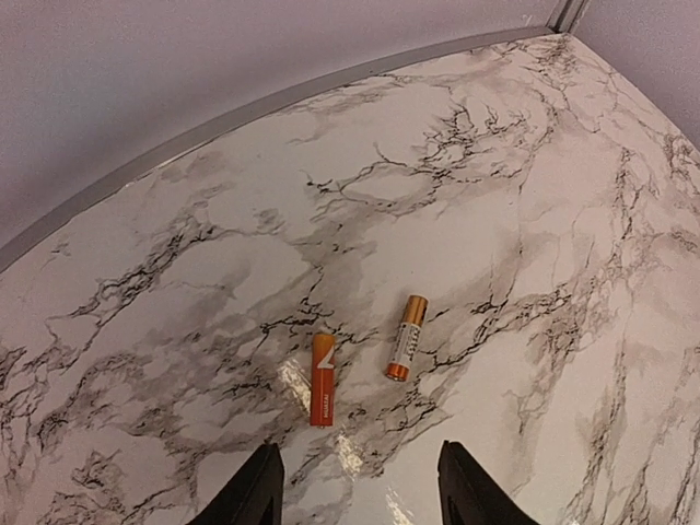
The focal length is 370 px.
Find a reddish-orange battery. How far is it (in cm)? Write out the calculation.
Location: (324, 343)
Edges: (322, 334), (322, 426)
Size in pixels = 426 − 334 = 92 px
Physical size ≈ 4.2 cm
Depth = focal length × physical size ÷ size in pixels = 370 × 4.2 ÷ 92 = 16.9 cm
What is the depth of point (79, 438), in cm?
14.0
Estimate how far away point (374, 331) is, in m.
0.183
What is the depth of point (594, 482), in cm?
15.3
